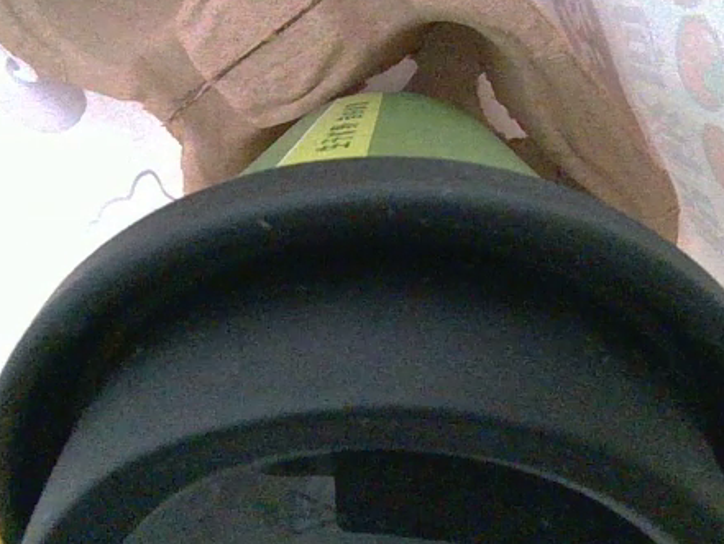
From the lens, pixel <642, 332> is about 7.4 cm away.
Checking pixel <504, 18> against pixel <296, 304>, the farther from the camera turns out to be pixel <504, 18>.
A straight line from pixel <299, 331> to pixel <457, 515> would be 2.6 cm long.
